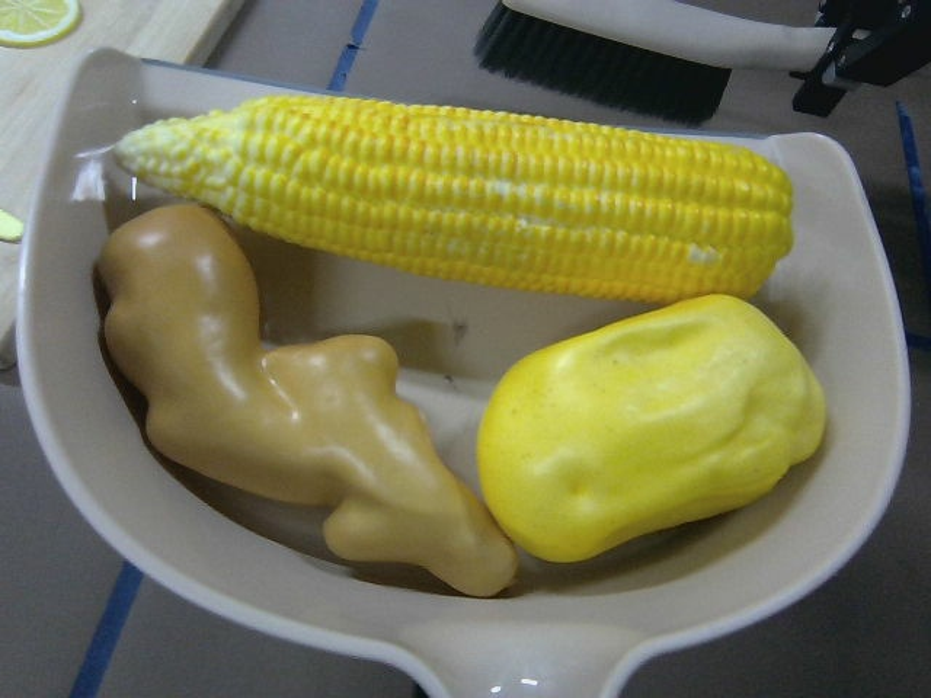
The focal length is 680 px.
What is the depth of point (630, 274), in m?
0.183
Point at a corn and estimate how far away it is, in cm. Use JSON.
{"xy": [447, 192], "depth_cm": 17.1}
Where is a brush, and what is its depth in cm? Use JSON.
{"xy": [677, 42], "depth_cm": 37.3}
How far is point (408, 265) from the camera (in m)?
0.184
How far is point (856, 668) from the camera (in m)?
0.306
